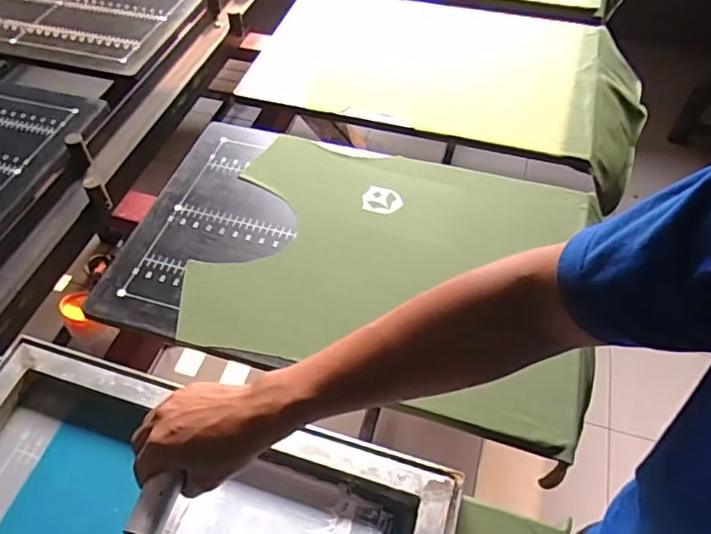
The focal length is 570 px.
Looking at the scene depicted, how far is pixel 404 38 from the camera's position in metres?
1.413

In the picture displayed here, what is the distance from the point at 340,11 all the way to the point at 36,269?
965 millimetres

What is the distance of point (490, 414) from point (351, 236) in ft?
0.998

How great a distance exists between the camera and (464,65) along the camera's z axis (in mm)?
1441

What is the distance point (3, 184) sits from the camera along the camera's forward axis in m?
0.877

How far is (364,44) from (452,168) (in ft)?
2.310

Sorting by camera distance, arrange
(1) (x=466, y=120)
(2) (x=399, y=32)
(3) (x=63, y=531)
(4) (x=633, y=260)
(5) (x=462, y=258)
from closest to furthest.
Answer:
(4) (x=633, y=260)
(3) (x=63, y=531)
(5) (x=462, y=258)
(2) (x=399, y=32)
(1) (x=466, y=120)

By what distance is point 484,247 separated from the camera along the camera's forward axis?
0.807 metres

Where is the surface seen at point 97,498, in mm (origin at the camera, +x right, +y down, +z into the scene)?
(-261, 234, 562)

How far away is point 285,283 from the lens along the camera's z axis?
76.7cm

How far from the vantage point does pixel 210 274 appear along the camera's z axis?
0.760m

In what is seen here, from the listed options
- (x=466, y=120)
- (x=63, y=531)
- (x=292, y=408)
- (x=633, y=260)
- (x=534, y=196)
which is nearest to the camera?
(x=633, y=260)

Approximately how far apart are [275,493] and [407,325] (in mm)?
256

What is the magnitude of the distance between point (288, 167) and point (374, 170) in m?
0.134

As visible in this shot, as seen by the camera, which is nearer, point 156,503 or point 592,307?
point 592,307

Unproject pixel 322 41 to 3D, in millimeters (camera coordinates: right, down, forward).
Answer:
(-86, -571, 1454)

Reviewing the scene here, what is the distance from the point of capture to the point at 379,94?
62.69 inches

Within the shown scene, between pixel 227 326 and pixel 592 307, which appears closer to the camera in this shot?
pixel 592 307

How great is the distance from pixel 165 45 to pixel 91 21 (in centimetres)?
19.8

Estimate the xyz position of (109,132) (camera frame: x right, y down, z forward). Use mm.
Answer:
(-399, -218, 906)

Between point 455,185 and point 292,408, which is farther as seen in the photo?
point 455,185

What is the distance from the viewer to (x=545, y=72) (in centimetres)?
139.8

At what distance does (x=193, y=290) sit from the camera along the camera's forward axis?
28.96 inches
